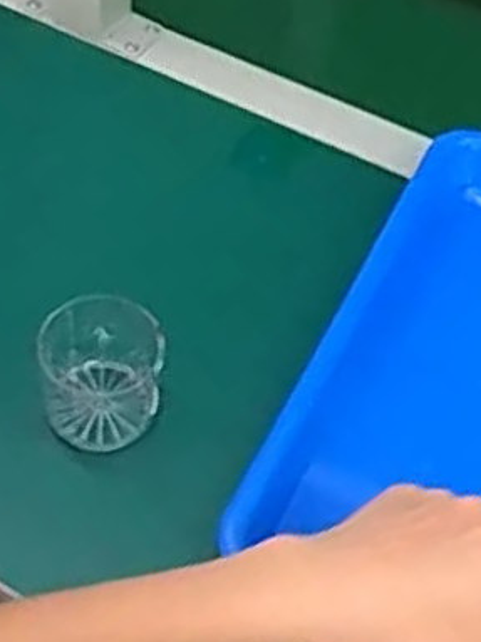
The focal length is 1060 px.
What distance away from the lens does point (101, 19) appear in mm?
713

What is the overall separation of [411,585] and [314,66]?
0.647 m

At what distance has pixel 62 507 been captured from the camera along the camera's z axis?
2.200 feet

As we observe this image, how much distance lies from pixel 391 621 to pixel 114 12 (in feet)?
1.531

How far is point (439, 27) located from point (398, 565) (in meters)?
0.623

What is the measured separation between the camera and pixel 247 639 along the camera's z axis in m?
0.404

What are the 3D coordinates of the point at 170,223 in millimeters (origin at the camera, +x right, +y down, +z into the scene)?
(-46, -63, 685)

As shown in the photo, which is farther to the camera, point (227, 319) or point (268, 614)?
point (227, 319)

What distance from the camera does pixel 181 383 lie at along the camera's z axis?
69.1 centimetres

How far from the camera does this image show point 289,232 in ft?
2.243

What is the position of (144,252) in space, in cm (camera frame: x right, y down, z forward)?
(-6.2, -4.5, 68.3)

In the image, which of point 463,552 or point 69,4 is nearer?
point 463,552

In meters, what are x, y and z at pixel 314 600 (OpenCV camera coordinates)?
(0.027, 0.104, 0.403)

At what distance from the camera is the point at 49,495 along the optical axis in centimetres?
67.0

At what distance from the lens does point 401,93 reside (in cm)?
96.9

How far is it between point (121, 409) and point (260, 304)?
17.3cm

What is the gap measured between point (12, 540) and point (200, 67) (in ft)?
1.087

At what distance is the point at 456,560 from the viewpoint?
42.2cm

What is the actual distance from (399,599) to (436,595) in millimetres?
15

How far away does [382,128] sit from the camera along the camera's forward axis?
0.722m
